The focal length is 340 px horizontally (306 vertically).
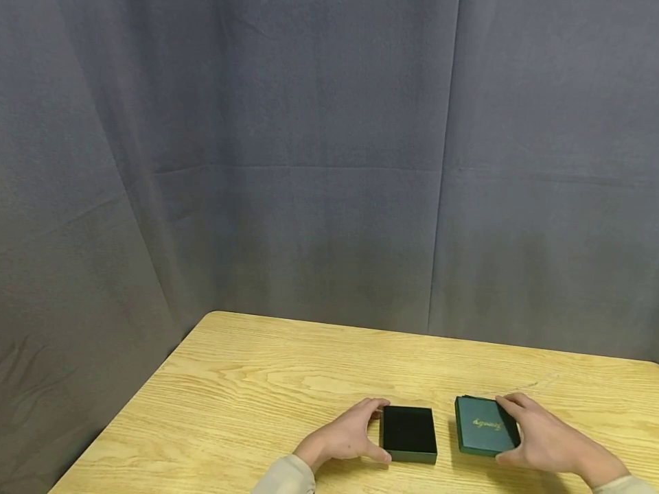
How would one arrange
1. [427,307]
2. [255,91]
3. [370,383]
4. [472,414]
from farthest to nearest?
1. [427,307]
2. [370,383]
3. [255,91]
4. [472,414]

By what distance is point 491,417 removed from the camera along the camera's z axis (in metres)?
0.50

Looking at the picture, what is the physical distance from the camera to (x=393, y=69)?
1.673 ft

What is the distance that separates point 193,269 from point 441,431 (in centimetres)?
58.7

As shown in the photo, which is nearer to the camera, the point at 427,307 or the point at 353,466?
the point at 353,466

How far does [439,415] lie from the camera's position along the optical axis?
22.50 inches

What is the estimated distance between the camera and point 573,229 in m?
0.57

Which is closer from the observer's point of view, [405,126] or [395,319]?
[405,126]

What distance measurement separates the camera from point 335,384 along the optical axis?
2.088 feet

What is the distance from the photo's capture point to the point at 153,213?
0.63m

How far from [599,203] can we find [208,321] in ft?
2.68

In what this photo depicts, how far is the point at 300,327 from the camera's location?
786mm

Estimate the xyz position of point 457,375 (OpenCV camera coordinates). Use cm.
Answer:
(24.7, 27.3, 64.3)

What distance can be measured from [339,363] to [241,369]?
0.19 metres

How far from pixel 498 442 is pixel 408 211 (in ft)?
1.36

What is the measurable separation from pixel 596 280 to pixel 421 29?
554 millimetres

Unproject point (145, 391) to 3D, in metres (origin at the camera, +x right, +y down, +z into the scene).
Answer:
(-0.327, 0.287, 0.646)

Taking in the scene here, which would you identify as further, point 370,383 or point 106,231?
point 370,383

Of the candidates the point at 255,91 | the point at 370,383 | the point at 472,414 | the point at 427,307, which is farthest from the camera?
the point at 427,307

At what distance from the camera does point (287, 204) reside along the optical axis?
663mm

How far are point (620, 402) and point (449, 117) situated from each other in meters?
0.62

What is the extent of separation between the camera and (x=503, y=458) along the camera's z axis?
44.8cm

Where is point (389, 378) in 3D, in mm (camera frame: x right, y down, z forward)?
(115, 275, 646)
